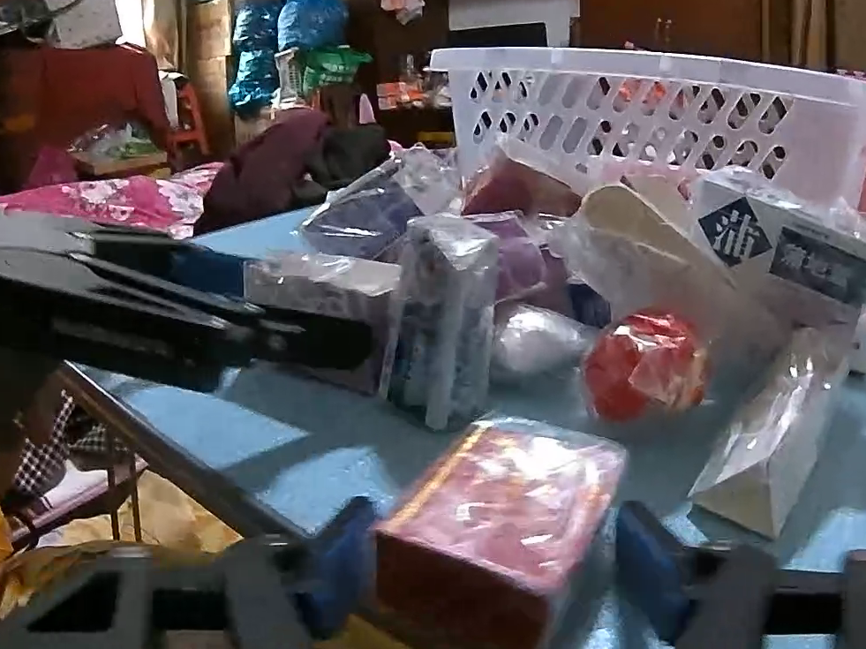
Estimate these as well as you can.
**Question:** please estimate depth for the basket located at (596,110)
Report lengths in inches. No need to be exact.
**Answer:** 13

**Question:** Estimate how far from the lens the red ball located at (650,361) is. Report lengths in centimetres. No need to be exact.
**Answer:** 19

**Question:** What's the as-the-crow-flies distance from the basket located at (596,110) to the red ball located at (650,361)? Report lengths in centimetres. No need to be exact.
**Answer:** 20

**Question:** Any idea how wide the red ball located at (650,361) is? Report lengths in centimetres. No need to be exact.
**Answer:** 4

